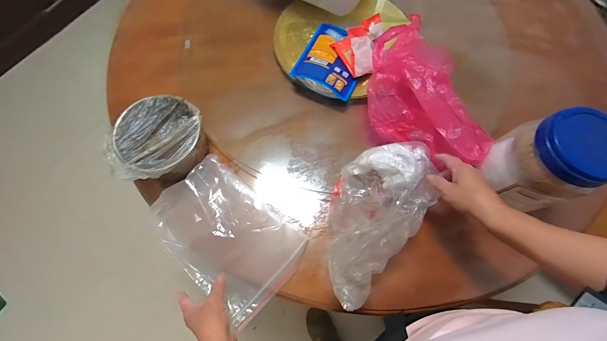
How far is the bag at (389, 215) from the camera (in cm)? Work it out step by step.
Opposite edges: (426, 145), (329, 276)
Physical span ≈ 27.7 cm
Span in the image = √((426 - 329)² + (276 - 145)²) = 163 px
Focal length ≈ 290 px
Depth = focal length · physical span / span in the image = 290 · 27.7 / 163 = 49.3 cm
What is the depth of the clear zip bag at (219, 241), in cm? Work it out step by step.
Opposite edges: (166, 188), (277, 292)
Physical span ≈ 27.5 cm
Span in the image = √((277 - 166)² + (292 - 188)²) = 152 px
Depth = focal length · physical span / span in the image = 290 · 27.5 / 152 = 52.5 cm
